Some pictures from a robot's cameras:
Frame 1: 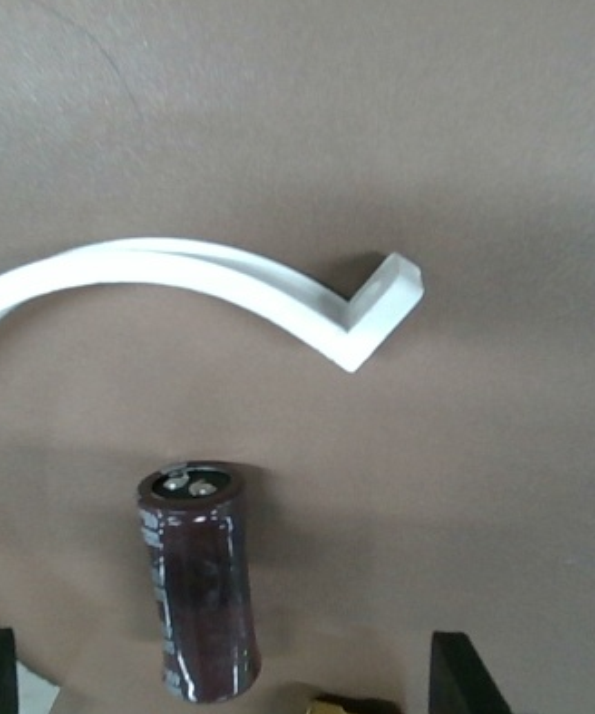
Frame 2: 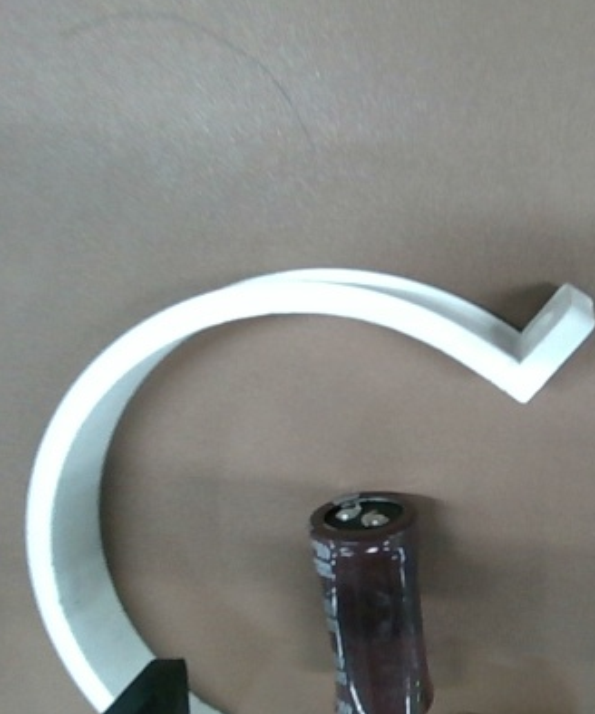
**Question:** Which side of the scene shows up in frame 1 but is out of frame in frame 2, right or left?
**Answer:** Right

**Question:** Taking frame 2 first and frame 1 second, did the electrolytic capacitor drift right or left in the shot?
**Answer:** Left

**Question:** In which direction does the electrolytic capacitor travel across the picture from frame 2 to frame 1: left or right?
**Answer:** Left

